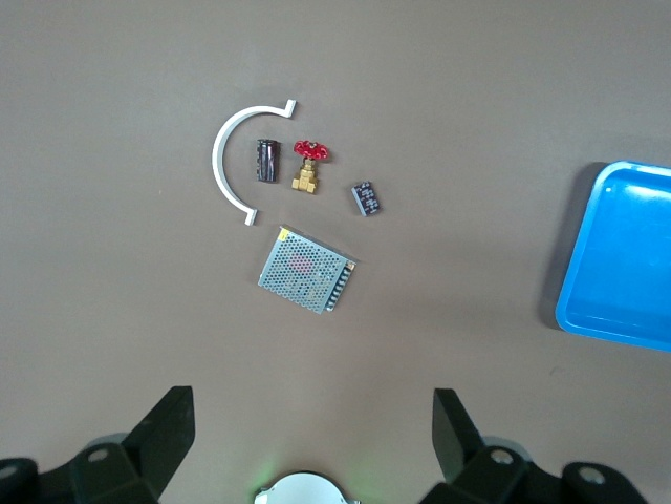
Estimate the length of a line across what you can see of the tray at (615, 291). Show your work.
Physical size ≈ 26.3 cm
Edges: (611, 340), (642, 164)
Size in the image = sqrt((642 - 611)^2 + (340 - 164)^2) = 179 px
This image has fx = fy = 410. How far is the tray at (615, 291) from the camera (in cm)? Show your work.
Distance from the camera = focal length * physical size / size in the image = 410 * 26.3 / 179 = 60.2 cm
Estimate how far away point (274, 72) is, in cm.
60.7
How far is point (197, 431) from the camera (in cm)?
73.3
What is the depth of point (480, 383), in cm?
67.9
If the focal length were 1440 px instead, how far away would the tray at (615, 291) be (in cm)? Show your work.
Distance from the camera = focal length * physical size / size in the image = 1440 * 26.3 / 179 = 211.6 cm
